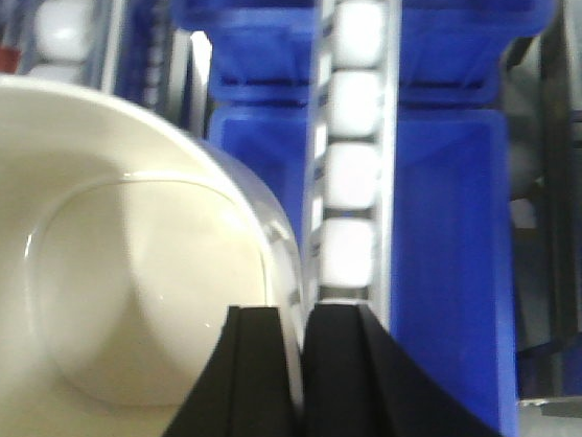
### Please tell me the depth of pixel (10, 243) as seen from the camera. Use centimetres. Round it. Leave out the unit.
17

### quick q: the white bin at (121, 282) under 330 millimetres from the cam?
yes

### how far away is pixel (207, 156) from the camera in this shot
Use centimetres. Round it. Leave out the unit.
12

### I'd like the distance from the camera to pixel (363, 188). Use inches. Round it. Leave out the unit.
9

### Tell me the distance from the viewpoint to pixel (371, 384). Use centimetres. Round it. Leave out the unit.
9

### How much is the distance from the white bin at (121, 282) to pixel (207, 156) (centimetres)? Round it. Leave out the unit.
8

